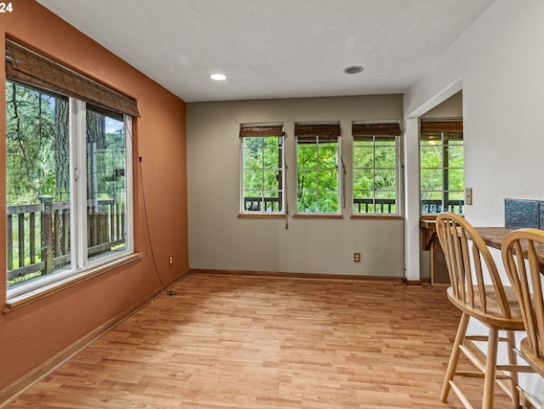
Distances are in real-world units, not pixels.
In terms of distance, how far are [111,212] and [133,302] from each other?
904mm

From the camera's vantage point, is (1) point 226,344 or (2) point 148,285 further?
(2) point 148,285

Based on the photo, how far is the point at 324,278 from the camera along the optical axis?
12.6 ft

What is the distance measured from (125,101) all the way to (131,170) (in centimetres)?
67

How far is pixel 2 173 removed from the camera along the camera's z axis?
1675 mm

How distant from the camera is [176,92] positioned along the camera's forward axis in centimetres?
363

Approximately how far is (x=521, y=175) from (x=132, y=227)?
318 centimetres

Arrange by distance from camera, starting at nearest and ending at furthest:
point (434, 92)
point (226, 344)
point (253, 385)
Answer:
point (253, 385)
point (226, 344)
point (434, 92)

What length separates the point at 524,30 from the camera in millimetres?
1568

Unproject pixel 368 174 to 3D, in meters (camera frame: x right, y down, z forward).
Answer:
(1.30, -0.40, 3.84)

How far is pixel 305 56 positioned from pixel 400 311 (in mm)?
2596

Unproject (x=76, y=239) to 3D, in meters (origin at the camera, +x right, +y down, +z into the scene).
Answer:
(-1.55, 0.28, 2.31)

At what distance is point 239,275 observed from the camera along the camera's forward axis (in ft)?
13.2

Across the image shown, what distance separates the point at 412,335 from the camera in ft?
7.66

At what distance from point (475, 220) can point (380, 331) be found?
1.16 meters

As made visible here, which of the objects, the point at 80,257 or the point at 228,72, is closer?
the point at 80,257

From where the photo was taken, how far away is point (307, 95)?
3.74m

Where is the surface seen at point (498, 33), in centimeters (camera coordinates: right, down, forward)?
(143, -108, 179)

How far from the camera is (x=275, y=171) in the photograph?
4.02m

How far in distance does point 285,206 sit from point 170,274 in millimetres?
1717

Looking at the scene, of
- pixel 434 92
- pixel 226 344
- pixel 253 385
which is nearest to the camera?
pixel 253 385

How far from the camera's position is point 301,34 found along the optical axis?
7.40ft
